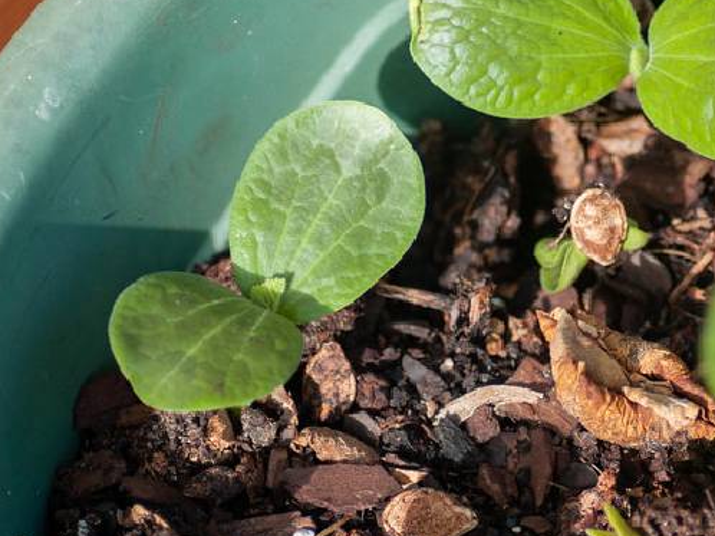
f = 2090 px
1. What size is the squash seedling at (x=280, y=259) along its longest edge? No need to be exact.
Approx. 6 cm.
